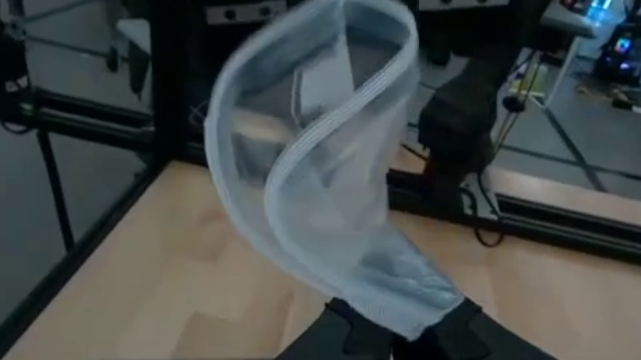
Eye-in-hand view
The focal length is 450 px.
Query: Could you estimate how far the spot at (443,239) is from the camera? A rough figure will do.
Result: 568 mm
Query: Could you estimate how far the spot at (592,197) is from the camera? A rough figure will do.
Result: 709 mm
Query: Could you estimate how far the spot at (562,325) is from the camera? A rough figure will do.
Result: 473 mm
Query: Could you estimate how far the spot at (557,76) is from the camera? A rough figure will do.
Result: 3823 mm
